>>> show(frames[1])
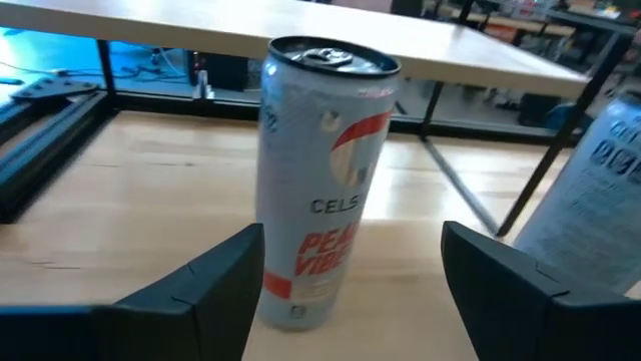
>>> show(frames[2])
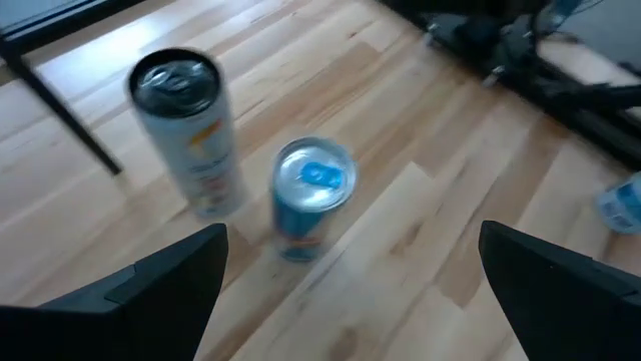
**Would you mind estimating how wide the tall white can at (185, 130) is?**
5.1 cm.

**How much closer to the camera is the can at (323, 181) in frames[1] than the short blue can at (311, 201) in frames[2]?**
6.4 cm.

